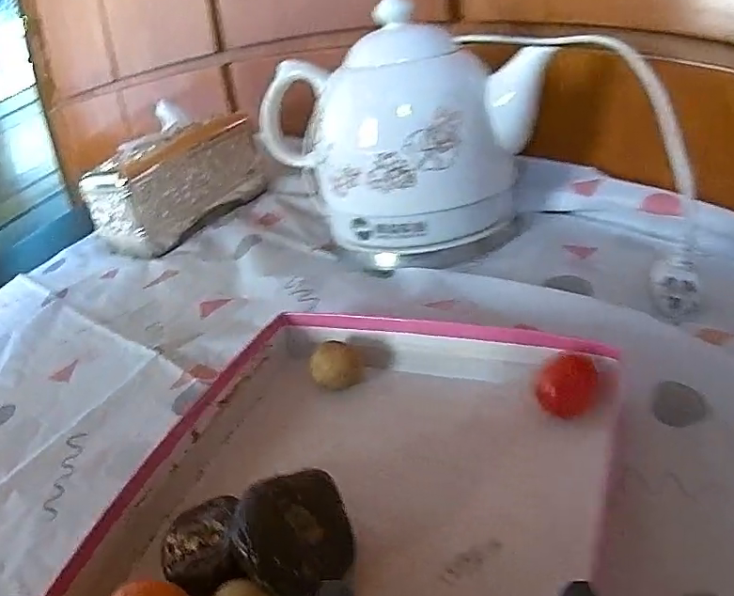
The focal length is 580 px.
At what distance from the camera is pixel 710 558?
173 millimetres

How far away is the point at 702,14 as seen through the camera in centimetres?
34.3

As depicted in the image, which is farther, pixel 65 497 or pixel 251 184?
pixel 251 184

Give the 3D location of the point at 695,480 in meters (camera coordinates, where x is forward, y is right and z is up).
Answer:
(0.206, 0.138, -0.072)

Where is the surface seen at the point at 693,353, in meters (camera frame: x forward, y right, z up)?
(0.263, 0.165, -0.022)

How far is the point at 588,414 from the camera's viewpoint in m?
0.248

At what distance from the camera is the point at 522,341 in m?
0.270

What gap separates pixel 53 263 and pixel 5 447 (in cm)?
36.0

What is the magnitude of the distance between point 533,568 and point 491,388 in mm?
105

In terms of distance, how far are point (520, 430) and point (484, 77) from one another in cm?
25.8

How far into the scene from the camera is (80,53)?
1.039 m

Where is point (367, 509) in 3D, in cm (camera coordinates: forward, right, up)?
(22.6, -0.1, -8.5)

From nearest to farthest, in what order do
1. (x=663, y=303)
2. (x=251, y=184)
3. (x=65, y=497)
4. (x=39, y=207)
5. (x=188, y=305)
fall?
(x=65, y=497) < (x=663, y=303) < (x=188, y=305) < (x=251, y=184) < (x=39, y=207)

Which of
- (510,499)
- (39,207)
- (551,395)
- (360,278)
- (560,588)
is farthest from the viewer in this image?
(39,207)

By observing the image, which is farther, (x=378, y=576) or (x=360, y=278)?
(x=360, y=278)

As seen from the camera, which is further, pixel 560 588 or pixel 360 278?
pixel 360 278

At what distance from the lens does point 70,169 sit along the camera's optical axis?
1.352 metres

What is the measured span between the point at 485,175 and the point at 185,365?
0.769 feet

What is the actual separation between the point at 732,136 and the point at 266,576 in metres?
0.425

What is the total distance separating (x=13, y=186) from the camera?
3475mm

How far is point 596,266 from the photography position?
1.233ft

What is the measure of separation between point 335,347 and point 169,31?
0.734 metres

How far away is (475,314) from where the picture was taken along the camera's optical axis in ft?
1.097
